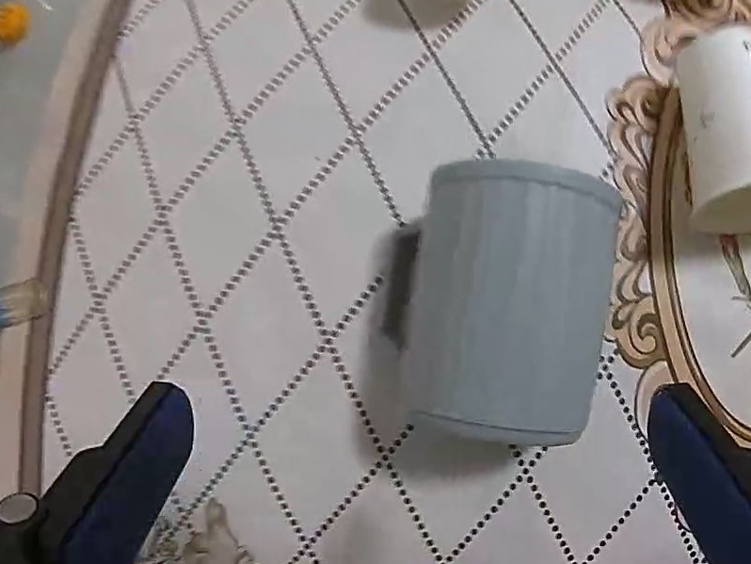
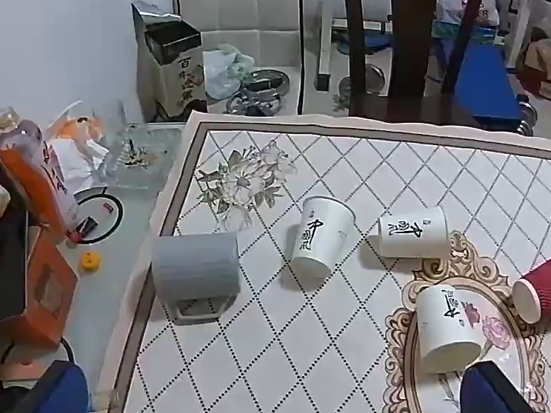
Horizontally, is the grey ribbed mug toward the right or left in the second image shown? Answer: left
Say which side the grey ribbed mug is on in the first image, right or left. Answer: right
